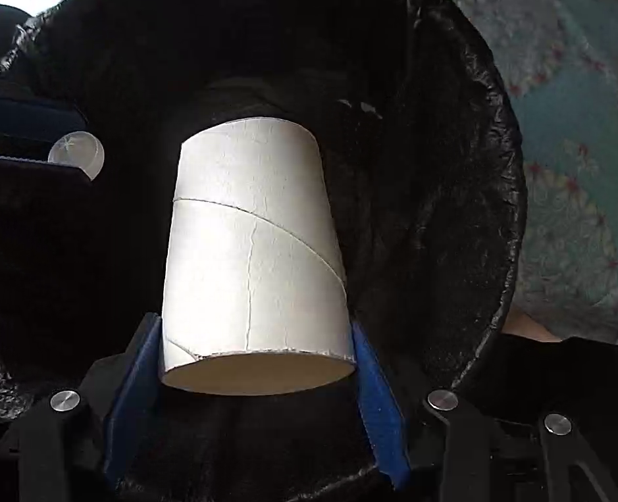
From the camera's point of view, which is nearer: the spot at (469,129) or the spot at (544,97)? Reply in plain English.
The spot at (469,129) is nearer the lens.
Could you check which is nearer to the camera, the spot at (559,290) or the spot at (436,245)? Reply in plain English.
That would be the spot at (436,245).
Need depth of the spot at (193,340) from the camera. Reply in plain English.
Approximately 95 millimeters.
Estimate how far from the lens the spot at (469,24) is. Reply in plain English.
Maybe 115 millimeters.
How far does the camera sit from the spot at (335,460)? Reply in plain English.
Looks like 118 millimeters.
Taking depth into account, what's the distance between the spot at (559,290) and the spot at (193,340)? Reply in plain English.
Estimated: 273 millimeters.
